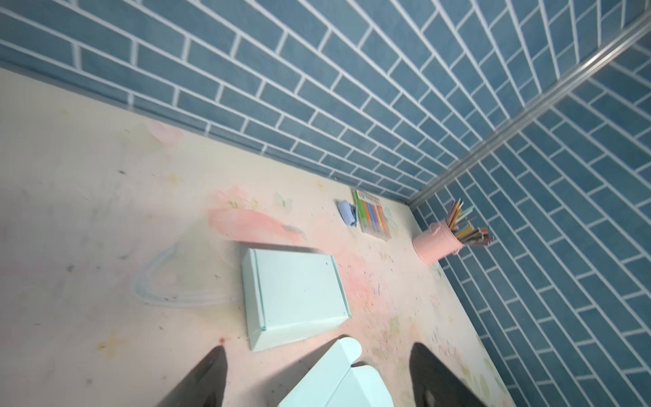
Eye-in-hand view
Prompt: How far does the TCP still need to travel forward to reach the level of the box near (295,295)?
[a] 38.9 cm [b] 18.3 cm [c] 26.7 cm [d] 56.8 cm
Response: [b]

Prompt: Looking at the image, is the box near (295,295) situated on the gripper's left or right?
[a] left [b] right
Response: [a]

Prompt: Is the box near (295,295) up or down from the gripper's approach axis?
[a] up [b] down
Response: [b]

